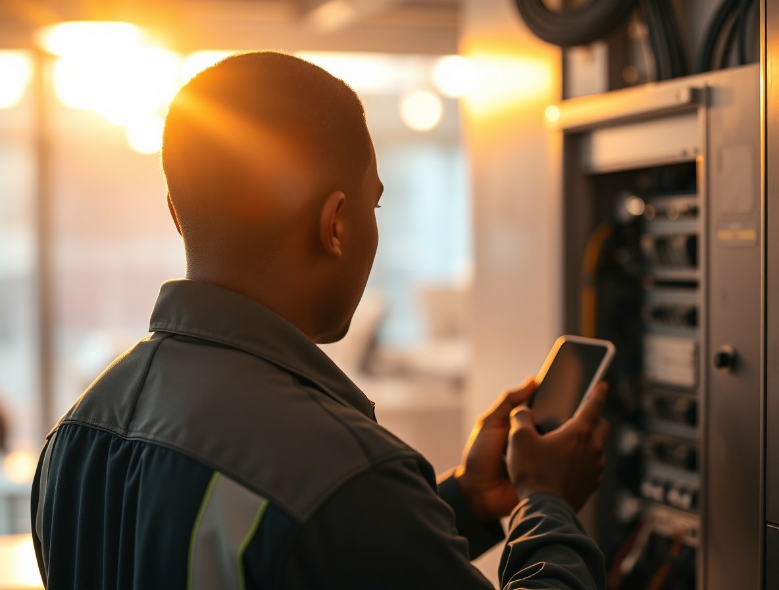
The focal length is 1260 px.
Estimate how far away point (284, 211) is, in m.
1.20
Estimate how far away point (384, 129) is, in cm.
644.1
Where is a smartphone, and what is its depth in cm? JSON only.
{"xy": [568, 378], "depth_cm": 164.3}
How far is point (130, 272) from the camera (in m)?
5.03
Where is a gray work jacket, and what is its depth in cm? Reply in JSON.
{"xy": [262, 475], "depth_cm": 109.8}
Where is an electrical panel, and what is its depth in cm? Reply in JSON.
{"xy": [672, 322], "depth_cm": 186.0}
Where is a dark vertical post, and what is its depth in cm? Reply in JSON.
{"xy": [43, 240], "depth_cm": 455.5}
